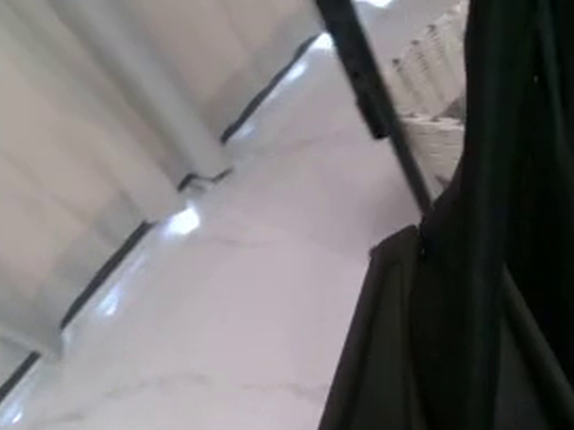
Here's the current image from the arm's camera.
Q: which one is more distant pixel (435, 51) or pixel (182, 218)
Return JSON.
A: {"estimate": "pixel (182, 218)"}
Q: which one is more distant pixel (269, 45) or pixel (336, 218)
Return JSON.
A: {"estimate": "pixel (269, 45)"}
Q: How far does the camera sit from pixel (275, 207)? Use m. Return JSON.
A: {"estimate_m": 1.57}
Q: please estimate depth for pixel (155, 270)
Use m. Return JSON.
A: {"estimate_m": 1.60}
